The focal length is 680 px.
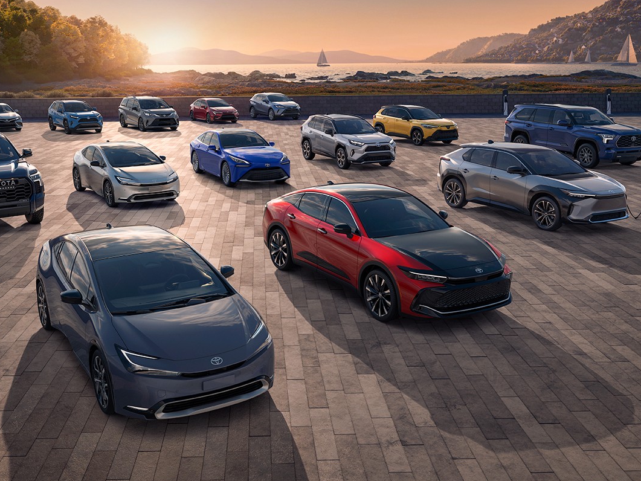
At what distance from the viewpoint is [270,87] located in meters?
71.3

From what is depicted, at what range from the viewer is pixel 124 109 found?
36.5 meters

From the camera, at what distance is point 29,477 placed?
5254 mm

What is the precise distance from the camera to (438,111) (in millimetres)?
41148

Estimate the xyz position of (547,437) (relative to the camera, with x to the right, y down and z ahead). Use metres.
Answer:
(1.99, 1.74, 6.15)

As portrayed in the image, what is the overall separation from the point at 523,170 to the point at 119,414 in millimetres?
10911

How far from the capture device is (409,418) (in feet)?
21.2

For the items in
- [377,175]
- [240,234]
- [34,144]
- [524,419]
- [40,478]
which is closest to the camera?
[40,478]

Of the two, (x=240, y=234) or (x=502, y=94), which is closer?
(x=240, y=234)

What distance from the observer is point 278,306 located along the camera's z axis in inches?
378

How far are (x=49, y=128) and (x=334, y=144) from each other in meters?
19.7

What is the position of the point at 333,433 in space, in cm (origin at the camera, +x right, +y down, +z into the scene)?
(10, 175, 615)

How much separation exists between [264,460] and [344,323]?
3.52m

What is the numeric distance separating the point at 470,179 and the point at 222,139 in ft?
24.7

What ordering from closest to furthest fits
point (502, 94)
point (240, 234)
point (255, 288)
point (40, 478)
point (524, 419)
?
point (40, 478), point (524, 419), point (255, 288), point (240, 234), point (502, 94)

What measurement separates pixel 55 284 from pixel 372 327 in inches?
157

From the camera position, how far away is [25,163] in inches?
574

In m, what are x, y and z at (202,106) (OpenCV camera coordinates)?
(-7.04, -7.94, 39.58)

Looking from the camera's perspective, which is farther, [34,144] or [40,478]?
[34,144]

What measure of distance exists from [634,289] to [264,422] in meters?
6.76

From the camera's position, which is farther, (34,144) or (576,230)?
(34,144)

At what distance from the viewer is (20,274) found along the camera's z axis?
10.9 m

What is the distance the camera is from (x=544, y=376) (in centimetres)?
744
